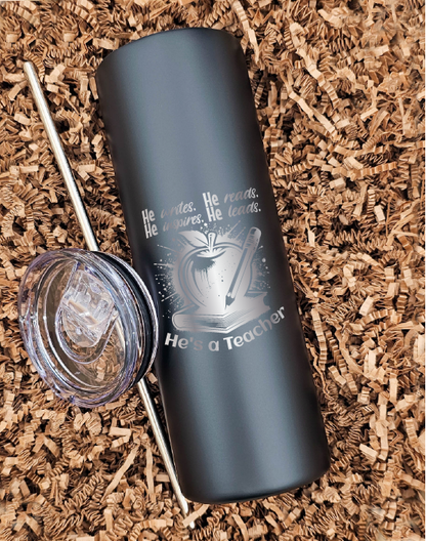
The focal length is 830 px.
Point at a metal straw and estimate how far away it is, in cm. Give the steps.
Position in the image: (93, 246)
Opposite edges: (28, 61), (192, 525)
Apparent size = sqrt((192 - 28)^2 + (525 - 61)^2) = 492 px
True size: about 23.4 cm
Distance from the camera = focal length * true size / apparent size = 830 * 23.4 / 492 = 39.5 cm
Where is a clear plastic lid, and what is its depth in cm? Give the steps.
Position in the image: (86, 325)
Opposite edges: (55, 251), (117, 397)
Apparent size = sqrt((117 - 55)^2 + (397 - 251)^2) = 159 px
True size: about 6.8 cm
Distance from the camera = focal length * true size / apparent size = 830 * 6.8 / 159 = 35.5 cm
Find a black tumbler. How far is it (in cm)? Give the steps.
Position in the image: (212, 266)
Opposite edges: (163, 33), (261, 496)
Apparent size = sqrt((261 - 163)^2 + (496 - 33)^2) = 473 px
True size: about 19.4 cm
Distance from the camera = focal length * true size / apparent size = 830 * 19.4 / 473 = 34.0 cm
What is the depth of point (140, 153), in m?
0.34
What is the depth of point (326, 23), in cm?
39.5
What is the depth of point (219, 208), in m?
0.34
